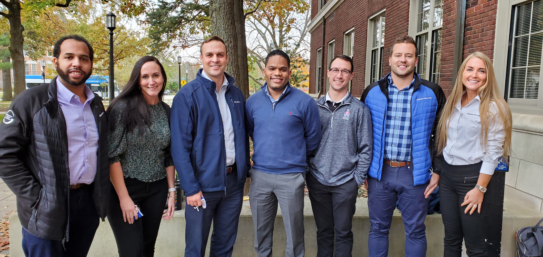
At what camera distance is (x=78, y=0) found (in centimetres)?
1299

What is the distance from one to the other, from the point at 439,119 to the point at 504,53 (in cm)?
295

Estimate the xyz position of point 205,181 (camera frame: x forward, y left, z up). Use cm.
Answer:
(273, 54, -43)

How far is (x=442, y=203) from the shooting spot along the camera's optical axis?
9.62ft

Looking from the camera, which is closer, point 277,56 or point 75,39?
point 75,39

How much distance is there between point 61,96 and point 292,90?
1812 mm

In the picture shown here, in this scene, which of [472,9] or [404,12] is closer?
[472,9]

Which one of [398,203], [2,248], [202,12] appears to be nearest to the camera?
[398,203]

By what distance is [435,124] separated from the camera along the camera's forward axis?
306 cm

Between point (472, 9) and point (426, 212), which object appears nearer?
point (426, 212)

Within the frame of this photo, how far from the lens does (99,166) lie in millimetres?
2305

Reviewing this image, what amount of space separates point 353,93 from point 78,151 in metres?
11.0

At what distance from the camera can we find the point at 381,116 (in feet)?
10.0

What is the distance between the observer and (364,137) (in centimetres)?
306

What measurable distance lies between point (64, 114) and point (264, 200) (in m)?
1.72

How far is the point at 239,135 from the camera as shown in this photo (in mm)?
2912

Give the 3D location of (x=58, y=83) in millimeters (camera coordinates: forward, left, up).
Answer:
(2211, 1415, 297)

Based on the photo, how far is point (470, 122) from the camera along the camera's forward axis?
271 cm

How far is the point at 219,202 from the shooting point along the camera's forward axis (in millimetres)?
2939

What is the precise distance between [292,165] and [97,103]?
1612 mm

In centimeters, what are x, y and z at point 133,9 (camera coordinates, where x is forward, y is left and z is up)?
(1156, 480, 413)

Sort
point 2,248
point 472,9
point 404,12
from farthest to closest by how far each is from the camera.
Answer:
point 404,12, point 472,9, point 2,248

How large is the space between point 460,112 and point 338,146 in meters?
1.05
